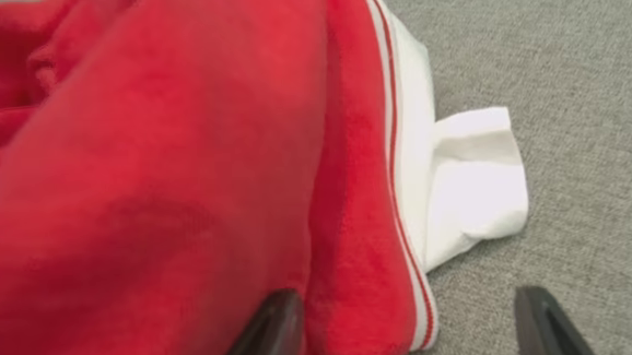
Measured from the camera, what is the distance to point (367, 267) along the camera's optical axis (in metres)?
0.11

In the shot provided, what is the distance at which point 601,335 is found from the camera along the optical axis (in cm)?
11.3

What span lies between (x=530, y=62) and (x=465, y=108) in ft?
0.11

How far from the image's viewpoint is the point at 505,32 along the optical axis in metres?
0.20

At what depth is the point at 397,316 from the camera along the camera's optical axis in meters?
0.11

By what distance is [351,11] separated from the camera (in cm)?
13.5

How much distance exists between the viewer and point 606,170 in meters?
0.14

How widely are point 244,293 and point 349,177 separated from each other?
0.133 feet

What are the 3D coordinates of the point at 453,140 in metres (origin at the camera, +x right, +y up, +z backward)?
(0.037, 0.010, -0.143)

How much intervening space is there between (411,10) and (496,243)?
0.418 ft

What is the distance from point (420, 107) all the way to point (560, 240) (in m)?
0.05

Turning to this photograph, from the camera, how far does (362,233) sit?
11.7 cm

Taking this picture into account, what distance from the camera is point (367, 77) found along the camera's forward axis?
0.13 m

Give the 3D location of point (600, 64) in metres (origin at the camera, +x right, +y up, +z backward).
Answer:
(0.097, 0.039, -0.180)

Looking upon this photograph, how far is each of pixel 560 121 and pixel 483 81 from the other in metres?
0.03

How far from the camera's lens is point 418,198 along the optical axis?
12.9cm

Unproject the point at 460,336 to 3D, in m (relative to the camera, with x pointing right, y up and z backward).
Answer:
(0.034, -0.038, -0.122)
